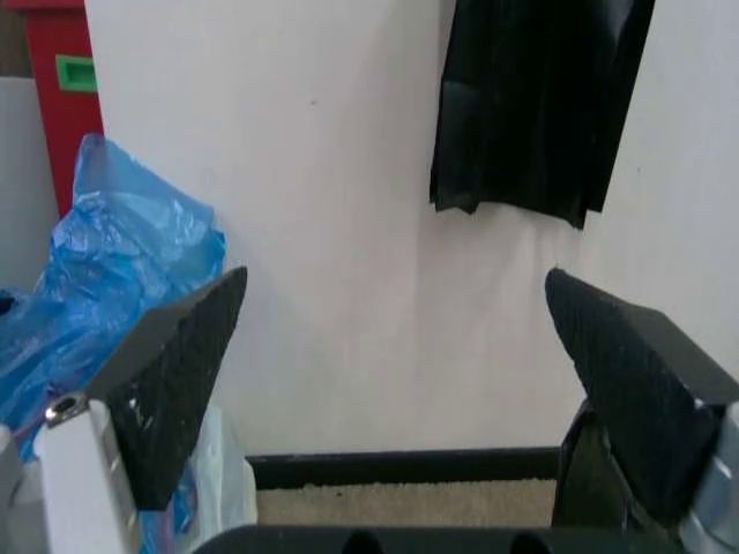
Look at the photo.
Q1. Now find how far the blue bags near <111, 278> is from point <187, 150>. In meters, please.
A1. Roughly 0.177 m in a straight line.

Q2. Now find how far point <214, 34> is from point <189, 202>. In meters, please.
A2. Roughly 0.168 m in a straight line.

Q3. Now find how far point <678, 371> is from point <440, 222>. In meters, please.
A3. Roughly 0.493 m in a straight line.

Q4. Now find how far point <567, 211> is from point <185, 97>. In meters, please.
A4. Roughly 0.554 m in a straight line.

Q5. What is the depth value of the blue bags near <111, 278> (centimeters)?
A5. Looks like 40.1 cm.

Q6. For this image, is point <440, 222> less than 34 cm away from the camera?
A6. no

